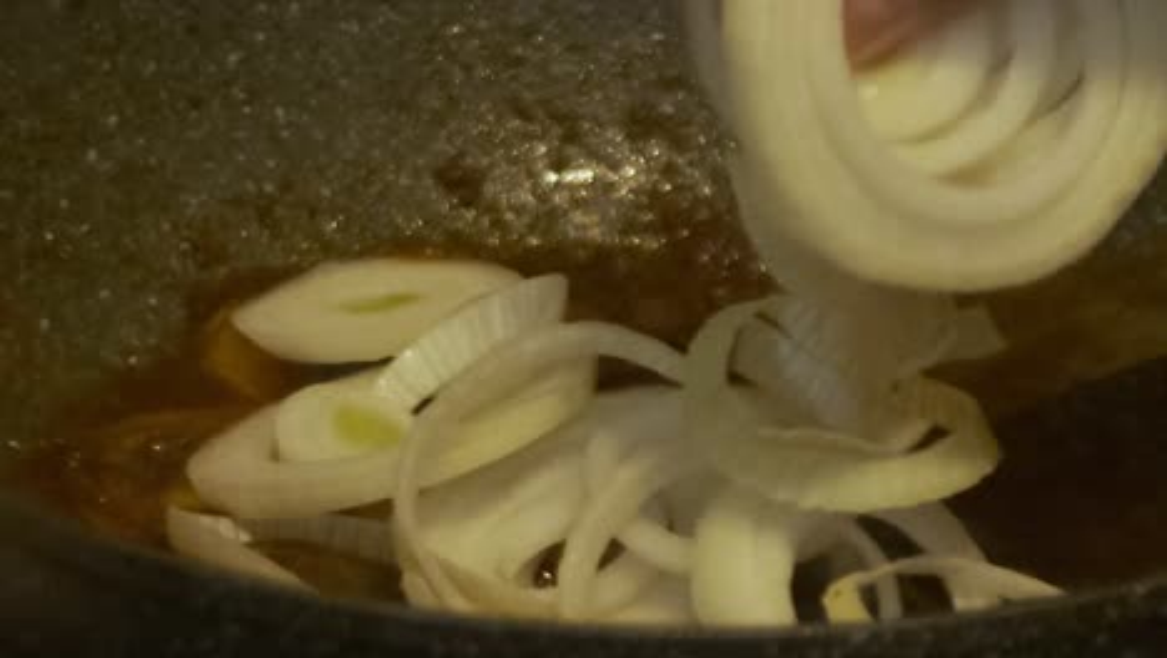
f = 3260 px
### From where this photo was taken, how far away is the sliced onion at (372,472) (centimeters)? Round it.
Roughly 51 centimeters from the viewpoint.

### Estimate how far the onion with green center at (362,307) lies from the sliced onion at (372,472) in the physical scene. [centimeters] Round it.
They're about 6 centimeters apart.

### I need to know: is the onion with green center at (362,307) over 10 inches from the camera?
Yes

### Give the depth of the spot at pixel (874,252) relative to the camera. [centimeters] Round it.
I'd say 44 centimeters.

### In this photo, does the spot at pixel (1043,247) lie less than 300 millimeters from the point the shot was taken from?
No

